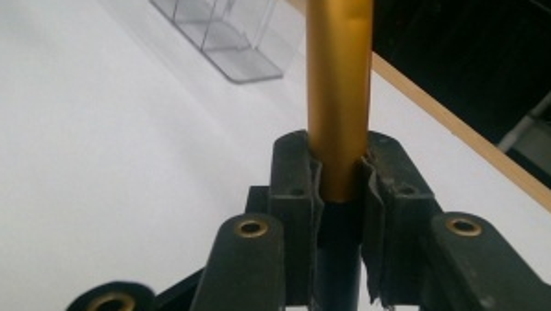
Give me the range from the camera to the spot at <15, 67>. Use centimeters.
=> 22.6 cm
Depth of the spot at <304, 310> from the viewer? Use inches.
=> 7.2 in
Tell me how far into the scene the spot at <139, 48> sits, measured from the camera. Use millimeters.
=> 285 mm
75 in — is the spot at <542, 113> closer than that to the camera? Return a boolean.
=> true
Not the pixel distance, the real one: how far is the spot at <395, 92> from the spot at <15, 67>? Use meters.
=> 0.316 m
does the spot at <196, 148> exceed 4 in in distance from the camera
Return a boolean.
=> true
